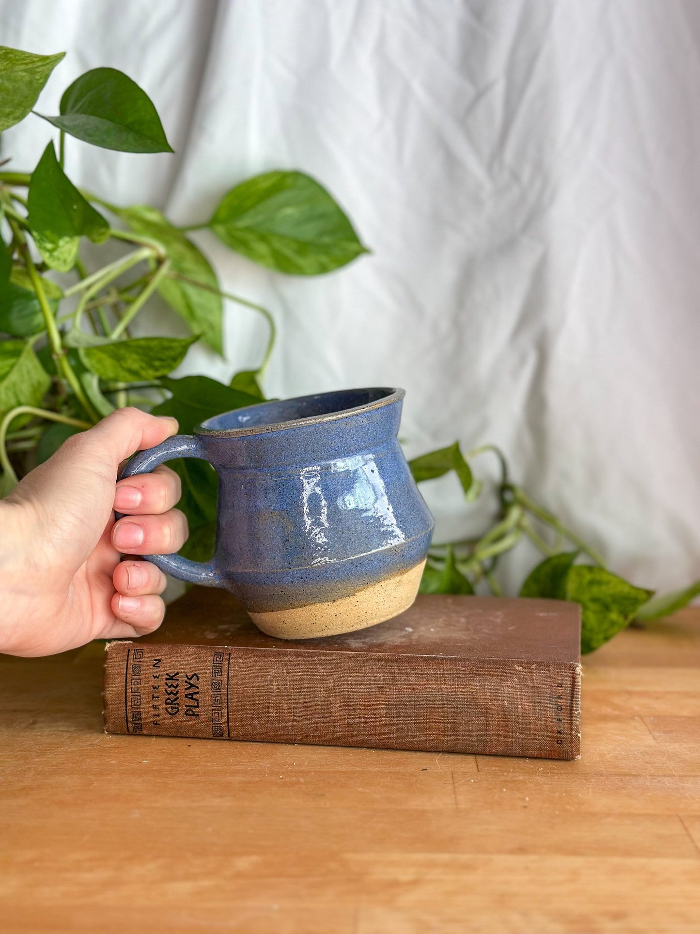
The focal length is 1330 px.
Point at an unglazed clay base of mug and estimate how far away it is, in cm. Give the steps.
Location: (345, 609)
Edge pixels: (263, 631), (416, 588)
Span in pixels = sqrt((416 - 263)^2 + (631 - 588)^2) = 159 px
Physical span ≈ 7.0 cm
Depth = focal length * physical span / span in pixels = 1330 * 7.0 / 159 = 58.6 cm
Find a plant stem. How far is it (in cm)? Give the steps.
Location: (53, 328)
Edge pixels: (10, 221), (96, 421)
Span in pixels = sqrt((96 - 10)^2 + (421 - 221)^2) = 218 px
Physical span ≈ 11.1 cm
Depth = focal length * physical span / span in pixels = 1330 * 11.1 / 218 = 67.7 cm
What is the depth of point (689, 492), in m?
0.780
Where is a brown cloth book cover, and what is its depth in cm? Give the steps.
Location: (358, 677)
Edge pixels: (104, 677), (579, 681)
Span in pixels = sqrt((579 - 104)^2 + (681 - 677)^2) = 475 px
Physical span ≈ 20.7 cm
Depth = focal length * physical span / span in pixels = 1330 * 20.7 / 475 = 58.0 cm
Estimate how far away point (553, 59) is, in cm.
74.6
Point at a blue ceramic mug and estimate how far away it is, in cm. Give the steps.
Location: (310, 512)
Edge pixels: (215, 417), (405, 607)
Span in pixels = sqrt((405 - 215)^2 + (607 - 417)^2) = 269 px
Physical span ≈ 11.7 cm
Depth = focal length * physical span / span in pixels = 1330 * 11.7 / 269 = 57.8 cm
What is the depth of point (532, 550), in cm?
80.8
